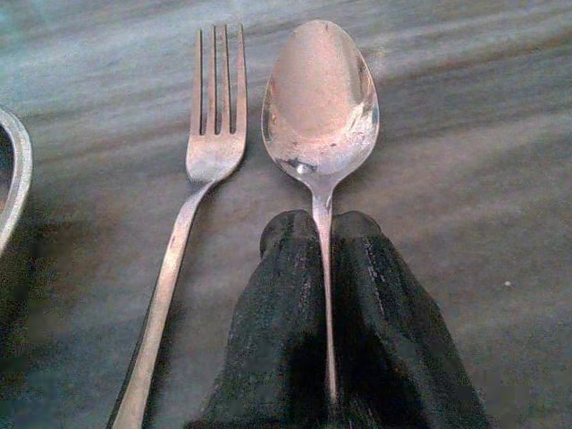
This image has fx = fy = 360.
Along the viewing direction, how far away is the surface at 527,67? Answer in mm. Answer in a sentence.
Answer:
From where the picture was taken, the surface at 527,67 is about 134 millimetres away.
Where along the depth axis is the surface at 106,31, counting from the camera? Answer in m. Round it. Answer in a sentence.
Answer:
The camera is separated from the surface at 106,31 by 0.21 metres.
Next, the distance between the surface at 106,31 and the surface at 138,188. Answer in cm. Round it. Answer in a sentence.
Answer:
The estimated distance from the surface at 138,188 to the surface at 106,31 is 14 centimetres.
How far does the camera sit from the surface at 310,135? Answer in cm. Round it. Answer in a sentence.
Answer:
The camera sees the surface at 310,135 at a depth of 12 centimetres.
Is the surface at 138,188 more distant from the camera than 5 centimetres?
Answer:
Yep
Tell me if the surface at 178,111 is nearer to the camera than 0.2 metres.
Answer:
Yep
